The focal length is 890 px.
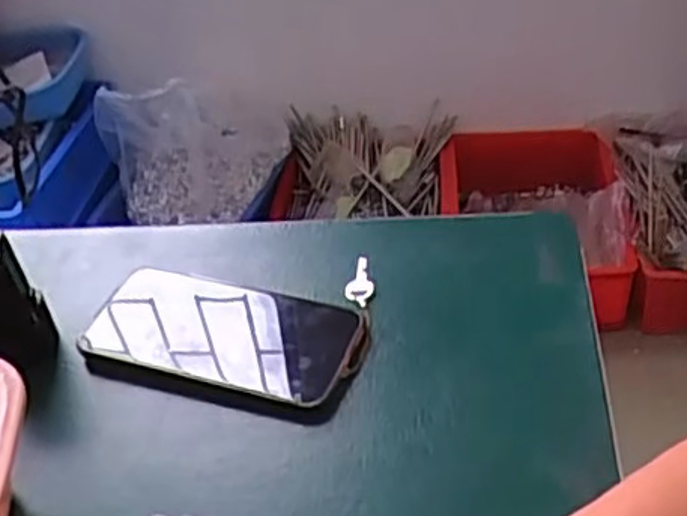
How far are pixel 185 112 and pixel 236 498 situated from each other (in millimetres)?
1039

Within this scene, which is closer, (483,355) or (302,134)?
(483,355)

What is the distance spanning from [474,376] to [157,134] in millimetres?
1072

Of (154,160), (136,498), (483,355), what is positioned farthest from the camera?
(154,160)

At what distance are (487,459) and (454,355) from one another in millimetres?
70

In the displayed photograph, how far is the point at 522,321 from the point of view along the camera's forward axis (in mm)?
530

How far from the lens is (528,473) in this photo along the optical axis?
458 millimetres

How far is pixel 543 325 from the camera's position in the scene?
52.5cm

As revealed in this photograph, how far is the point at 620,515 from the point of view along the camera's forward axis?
14.27 inches

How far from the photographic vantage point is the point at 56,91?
153.2cm

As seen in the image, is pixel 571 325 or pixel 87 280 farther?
pixel 87 280

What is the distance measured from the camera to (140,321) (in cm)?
53.9

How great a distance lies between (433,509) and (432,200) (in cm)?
120.8

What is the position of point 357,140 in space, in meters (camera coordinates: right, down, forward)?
(0.025, -0.215, 1.639)

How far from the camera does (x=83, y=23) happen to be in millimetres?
1788

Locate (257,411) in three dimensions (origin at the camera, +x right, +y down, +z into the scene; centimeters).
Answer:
(-4.7, 8.5, 50.1)

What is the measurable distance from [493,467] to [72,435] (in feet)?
0.786

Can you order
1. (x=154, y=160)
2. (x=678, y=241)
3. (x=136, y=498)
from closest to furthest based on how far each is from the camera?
(x=136, y=498), (x=678, y=241), (x=154, y=160)

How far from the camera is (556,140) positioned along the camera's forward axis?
1661 millimetres

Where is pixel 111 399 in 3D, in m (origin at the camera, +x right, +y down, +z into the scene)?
(-0.135, 0.082, 0.535)

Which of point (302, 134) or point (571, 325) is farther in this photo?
point (302, 134)

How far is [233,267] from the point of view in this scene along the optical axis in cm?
59.5

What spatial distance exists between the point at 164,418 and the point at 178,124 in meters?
0.998
